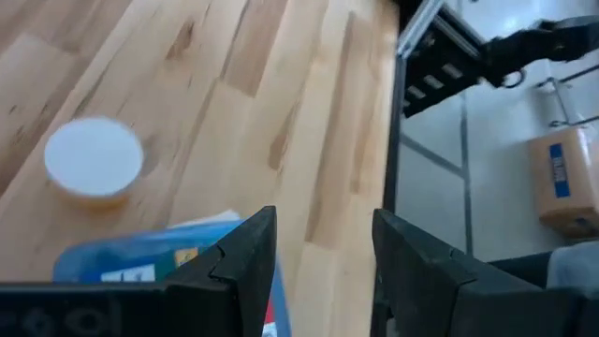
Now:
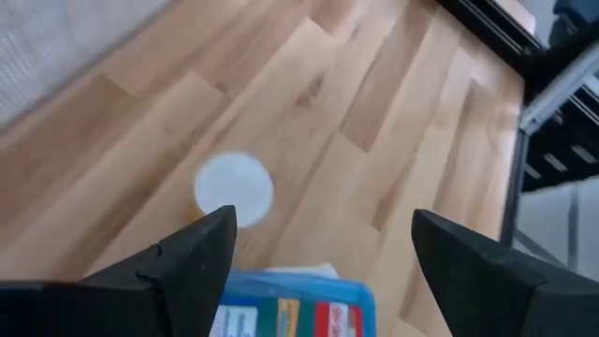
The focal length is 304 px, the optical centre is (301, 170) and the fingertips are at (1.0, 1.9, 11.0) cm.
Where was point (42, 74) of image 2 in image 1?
out of view
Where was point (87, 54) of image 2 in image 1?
out of view
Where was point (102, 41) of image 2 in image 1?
out of view
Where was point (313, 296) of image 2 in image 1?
[210, 240]
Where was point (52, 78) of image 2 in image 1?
out of view
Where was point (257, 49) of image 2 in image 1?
[106, 1]
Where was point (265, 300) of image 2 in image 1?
[160, 256]
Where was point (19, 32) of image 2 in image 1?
out of view
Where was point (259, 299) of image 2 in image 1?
[154, 256]
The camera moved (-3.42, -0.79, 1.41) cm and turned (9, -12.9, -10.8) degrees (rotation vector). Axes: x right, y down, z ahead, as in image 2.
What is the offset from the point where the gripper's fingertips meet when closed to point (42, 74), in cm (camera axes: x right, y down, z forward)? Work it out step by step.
Same point in image 1: out of view, so can't triangulate
Depth by eye ≈ 19.0 cm
Right of the camera ≈ -16.4 cm
Down from the camera ≈ -6.1 cm
Offset = (right, down, depth) - fingertips = (-16.4, -6.1, 19.0) - (1.0, 1.9, 11.0) = (-17.4, -8.0, 8.0) cm
Is that point where the fingertips would close? no
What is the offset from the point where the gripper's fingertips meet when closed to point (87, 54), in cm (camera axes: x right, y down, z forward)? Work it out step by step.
Same point in image 1: out of view, so can't triangulate
Depth by eye ≈ 21.4 cm
Right of the camera ≈ -15.3 cm
Down from the camera ≈ -8.3 cm
Offset = (right, down, depth) - fingertips = (-15.3, -8.3, 21.4) - (1.0, 1.9, 11.0) = (-16.3, -10.2, 10.4) cm
Is that point where the fingertips would close? no
